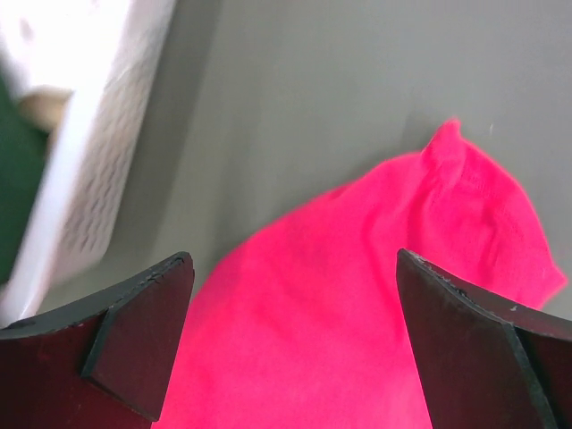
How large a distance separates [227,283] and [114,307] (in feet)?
0.470

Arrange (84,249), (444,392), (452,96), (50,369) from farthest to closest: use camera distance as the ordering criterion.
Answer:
(452,96)
(84,249)
(444,392)
(50,369)

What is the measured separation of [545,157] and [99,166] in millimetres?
272

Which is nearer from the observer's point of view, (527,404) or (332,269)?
(527,404)

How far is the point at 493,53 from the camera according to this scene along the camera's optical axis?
0.236 meters

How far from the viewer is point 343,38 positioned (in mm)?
247

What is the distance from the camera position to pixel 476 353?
82mm

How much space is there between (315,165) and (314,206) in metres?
0.029

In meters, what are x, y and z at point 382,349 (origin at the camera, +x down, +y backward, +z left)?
(0.084, -0.217, -0.058)

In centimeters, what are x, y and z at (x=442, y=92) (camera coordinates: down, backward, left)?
(-8.3, -23.6, -10.4)

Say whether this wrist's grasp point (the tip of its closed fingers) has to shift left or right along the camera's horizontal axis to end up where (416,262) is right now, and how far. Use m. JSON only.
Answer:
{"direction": "right", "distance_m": 0.045}

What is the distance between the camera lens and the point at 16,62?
0.166 m

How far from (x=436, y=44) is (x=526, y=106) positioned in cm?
7.4

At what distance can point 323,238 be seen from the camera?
22.6cm

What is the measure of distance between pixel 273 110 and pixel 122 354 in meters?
0.192

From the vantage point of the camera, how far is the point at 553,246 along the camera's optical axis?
0.713 ft

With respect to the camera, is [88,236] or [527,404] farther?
[88,236]

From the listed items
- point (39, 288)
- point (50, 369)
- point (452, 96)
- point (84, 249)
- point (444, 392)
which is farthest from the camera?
point (452, 96)

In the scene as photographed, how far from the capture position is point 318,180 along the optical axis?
0.770 ft

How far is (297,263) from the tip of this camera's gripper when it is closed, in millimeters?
78

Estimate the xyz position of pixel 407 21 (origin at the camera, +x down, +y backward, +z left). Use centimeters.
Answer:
(-13.7, -24.4, -8.3)

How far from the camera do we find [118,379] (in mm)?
88

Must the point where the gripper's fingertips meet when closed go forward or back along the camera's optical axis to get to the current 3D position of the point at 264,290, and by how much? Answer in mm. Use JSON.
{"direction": "forward", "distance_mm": 76}

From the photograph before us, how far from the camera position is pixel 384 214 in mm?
220

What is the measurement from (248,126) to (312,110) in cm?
4.6

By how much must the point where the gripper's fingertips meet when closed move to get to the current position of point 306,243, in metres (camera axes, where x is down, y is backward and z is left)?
(-0.001, -0.077, -0.009)

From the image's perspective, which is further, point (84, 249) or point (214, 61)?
point (214, 61)
